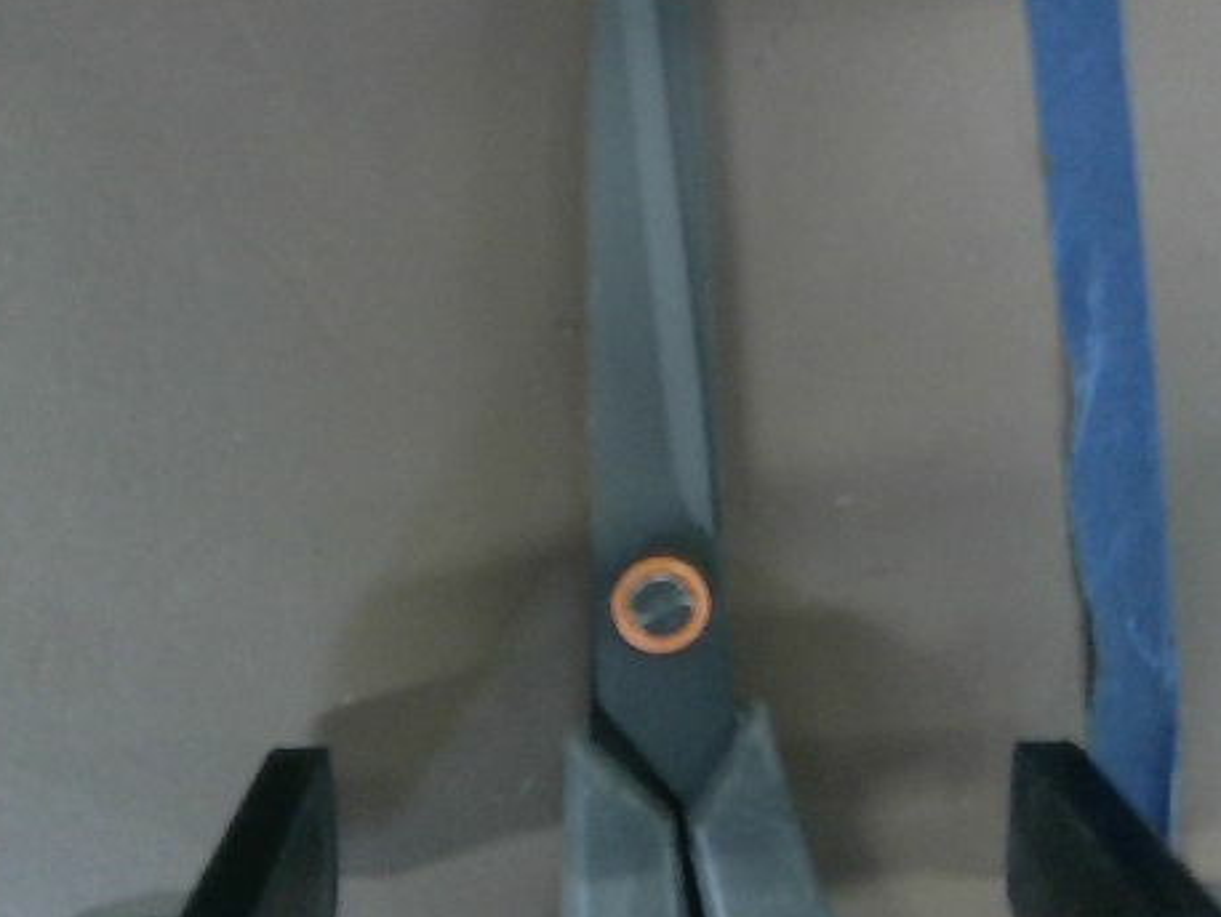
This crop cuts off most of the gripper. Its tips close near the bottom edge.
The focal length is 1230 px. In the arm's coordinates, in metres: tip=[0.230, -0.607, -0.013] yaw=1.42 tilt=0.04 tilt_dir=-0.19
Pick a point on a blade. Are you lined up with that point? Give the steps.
Blade: pixel (665, 705)
Where the gripper would land: (665, 878)
Offset right in the picture: about -0.001 m
Offset up in the picture: about 0.029 m
Picture right, in the arm's axes = (cos(yaw), sin(yaw)) = (cos(1.42), sin(1.42)) = (0.150, 0.989)
Picture up, in the arm's axes = (-sin(yaw), cos(yaw)) = (-0.989, 0.150)
Move = offset right * picture right + offset up * picture up = -0.001 * (0.150, 0.989) + 0.029 * (-0.989, 0.150) = (-0.029, 0.003) m
New position = tip + move = (0.230, -0.607) + (-0.029, 0.003) = (0.201, -0.604) m
Distance to move = sqrt((-0.029)^2 + 0.003^2) = 0.029 m
Lined up (within 0.02 m)? 0.029 >= 0.02, so no
